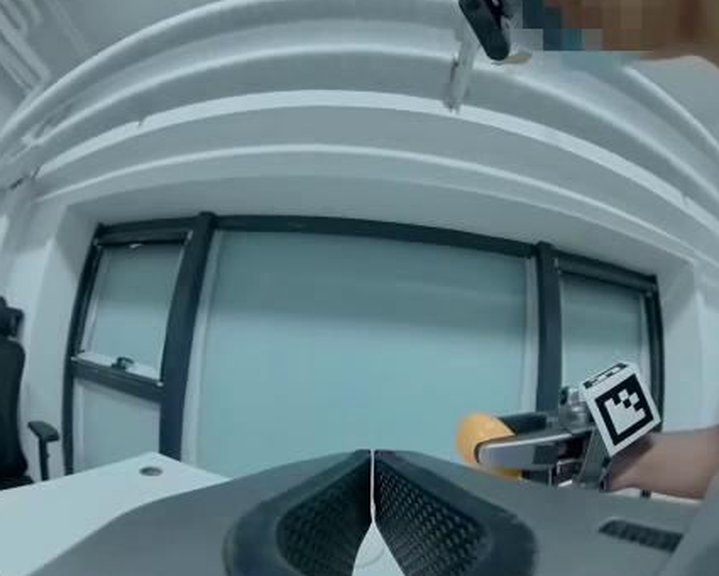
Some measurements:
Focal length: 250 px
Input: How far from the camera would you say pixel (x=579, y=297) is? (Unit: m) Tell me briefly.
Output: The depth of pixel (x=579, y=297) is 1.101 m.
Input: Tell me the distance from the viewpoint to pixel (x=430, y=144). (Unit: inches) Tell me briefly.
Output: The depth of pixel (x=430, y=144) is 37.9 in.
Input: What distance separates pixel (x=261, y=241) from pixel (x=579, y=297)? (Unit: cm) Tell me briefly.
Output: The distance separating pixel (x=261, y=241) and pixel (x=579, y=297) is roughly 169.4 cm.
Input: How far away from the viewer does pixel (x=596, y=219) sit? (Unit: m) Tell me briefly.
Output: The camera is separated from pixel (x=596, y=219) by 0.856 m.
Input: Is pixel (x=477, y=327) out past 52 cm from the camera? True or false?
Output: true
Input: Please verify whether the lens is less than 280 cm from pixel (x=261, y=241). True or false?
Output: true
